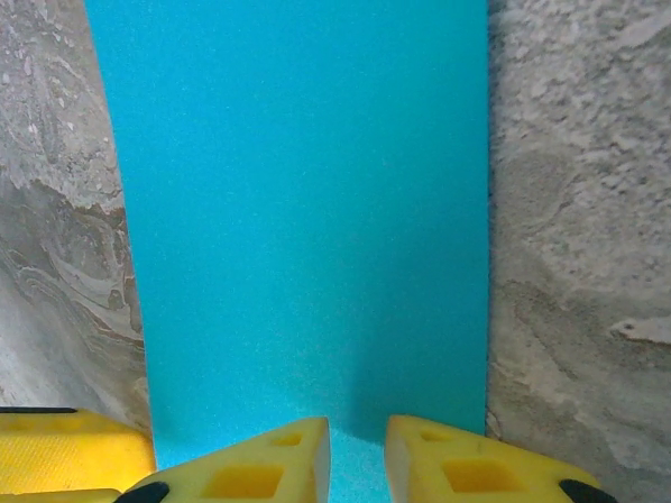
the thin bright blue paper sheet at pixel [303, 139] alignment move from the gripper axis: Left by 1.2 cm; up by 5.9 cm.
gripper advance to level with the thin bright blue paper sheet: 1.7 cm.
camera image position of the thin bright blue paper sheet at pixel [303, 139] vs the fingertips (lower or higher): Higher.
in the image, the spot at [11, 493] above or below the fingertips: Below.
